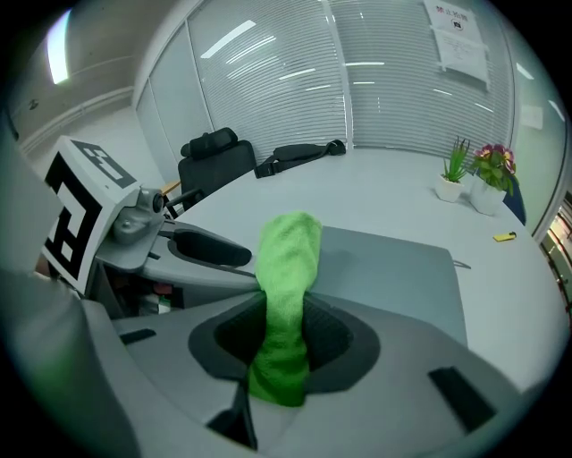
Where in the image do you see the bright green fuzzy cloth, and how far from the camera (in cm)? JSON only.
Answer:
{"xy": [288, 260], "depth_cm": 10.4}

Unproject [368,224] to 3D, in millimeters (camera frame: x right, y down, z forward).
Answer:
(126, -4, 183)

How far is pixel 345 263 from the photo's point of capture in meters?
0.13

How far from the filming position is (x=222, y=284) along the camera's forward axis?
0.09 metres

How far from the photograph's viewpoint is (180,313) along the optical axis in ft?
0.17

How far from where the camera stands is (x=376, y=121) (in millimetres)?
524

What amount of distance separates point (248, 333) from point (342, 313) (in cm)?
6.0

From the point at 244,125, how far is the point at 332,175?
90.5 centimetres

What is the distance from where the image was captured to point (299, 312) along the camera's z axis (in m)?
0.09

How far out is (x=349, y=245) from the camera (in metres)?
0.14

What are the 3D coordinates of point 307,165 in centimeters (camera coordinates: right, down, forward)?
(8.9, -23.9, 49.7)

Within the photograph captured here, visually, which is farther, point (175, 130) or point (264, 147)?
point (175, 130)

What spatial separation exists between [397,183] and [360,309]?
13.38 inches

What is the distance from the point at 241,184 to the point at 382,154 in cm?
64.1

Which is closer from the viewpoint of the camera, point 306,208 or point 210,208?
point 306,208

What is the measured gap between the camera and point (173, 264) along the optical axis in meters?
0.07

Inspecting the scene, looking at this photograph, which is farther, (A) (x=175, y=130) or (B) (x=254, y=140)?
(A) (x=175, y=130)

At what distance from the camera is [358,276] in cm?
11.4
